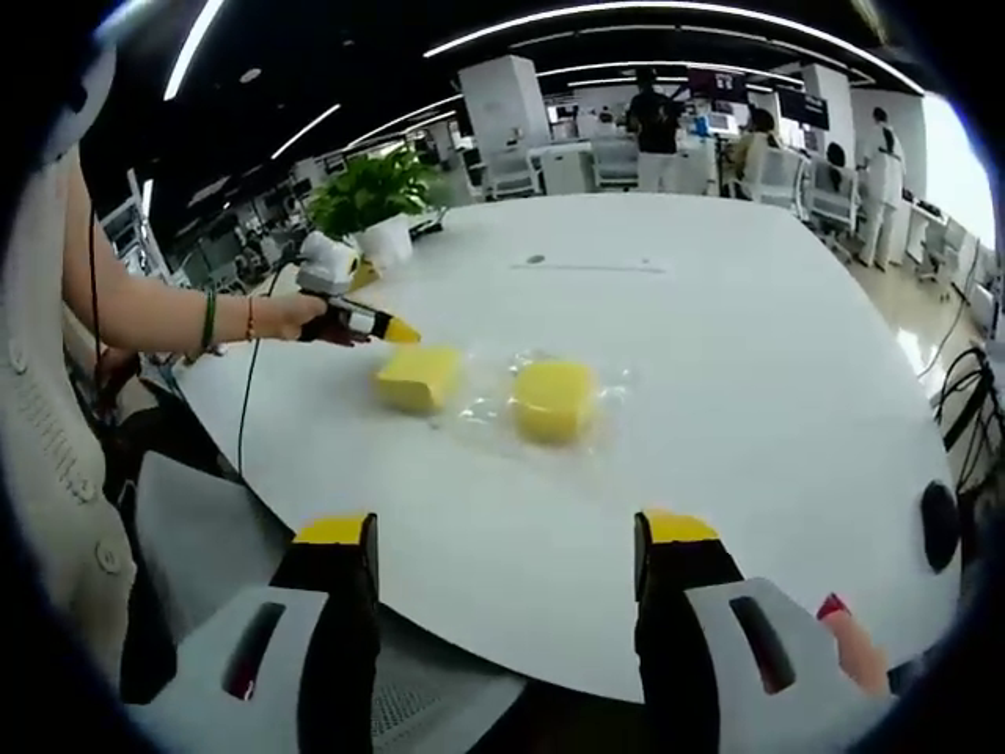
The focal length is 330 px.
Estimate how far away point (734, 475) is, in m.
0.224
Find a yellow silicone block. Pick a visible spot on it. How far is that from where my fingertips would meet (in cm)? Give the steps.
Where the fingertips would meet: at (532, 507), depth ≈ 12.8 cm
Yellow silicone block: at (553, 391), depth ≈ 30.0 cm
Forward = object depth - fingertip depth = 30.0 - 12.8 = 17.2 cm
Right of the fingertips ≈ 3.3 cm
Down from the fingertips ≈ -3.7 cm
Total distance = sqrt(forward^2 + right^2 + down^2) = sqrt(17.2^2 + 3.3^2 + (-3.7)^2) = 17.9 cm
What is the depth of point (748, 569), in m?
0.162
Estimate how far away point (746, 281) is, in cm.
42.3
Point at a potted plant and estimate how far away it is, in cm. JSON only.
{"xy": [365, 203], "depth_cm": 66.8}
